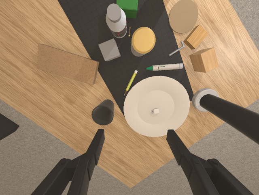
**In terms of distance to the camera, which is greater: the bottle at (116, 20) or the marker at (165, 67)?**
marker

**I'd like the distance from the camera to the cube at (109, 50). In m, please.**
0.316

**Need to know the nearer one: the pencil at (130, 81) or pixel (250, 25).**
pencil at (130, 81)

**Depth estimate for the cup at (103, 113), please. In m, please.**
0.404

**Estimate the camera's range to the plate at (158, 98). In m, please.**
0.409

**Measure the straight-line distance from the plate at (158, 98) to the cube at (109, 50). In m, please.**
0.241

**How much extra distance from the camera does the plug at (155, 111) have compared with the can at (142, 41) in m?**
0.184

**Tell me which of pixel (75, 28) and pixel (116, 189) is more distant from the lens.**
pixel (116, 189)

